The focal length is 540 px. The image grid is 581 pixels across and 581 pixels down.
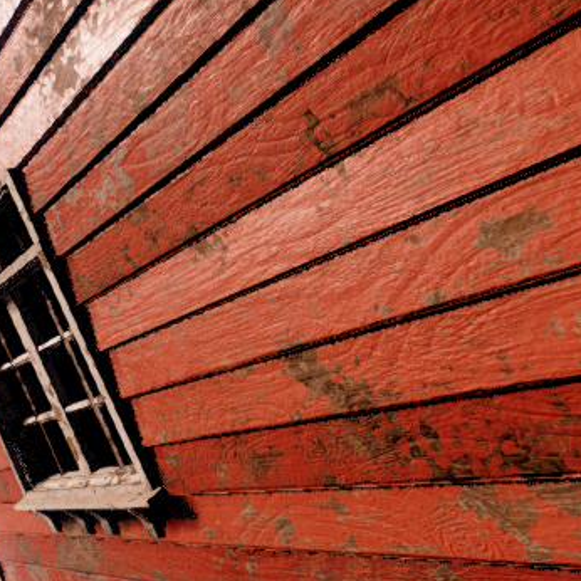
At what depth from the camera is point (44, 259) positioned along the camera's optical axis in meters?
2.25

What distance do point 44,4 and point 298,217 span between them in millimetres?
1242

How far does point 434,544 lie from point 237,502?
0.77 m

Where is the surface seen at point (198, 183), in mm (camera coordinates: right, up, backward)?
(-281, 334, -1610)

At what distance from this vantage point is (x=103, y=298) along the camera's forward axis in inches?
85.6

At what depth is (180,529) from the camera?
2.40m

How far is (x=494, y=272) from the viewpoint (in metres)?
1.17

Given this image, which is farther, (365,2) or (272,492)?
(272,492)

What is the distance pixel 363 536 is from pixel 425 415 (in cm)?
51

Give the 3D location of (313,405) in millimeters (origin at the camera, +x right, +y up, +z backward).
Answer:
(64, -318, -1657)

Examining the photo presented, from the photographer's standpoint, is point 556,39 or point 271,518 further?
point 271,518

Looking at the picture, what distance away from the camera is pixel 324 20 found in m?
1.16

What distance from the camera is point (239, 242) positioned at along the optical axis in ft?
5.26

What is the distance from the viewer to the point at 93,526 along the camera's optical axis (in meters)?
2.93

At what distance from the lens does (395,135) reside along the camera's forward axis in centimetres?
119

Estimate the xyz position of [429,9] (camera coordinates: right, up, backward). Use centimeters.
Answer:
(29, 58, -103)

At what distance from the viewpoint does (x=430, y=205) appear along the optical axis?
119 cm

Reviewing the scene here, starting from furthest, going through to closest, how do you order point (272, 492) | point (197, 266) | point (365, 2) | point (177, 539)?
point (177, 539) > point (272, 492) > point (197, 266) > point (365, 2)

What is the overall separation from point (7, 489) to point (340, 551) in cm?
264

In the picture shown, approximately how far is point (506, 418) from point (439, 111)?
714 mm

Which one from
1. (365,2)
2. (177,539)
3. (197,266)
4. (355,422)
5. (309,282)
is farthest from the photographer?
(177,539)

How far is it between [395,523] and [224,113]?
124 centimetres
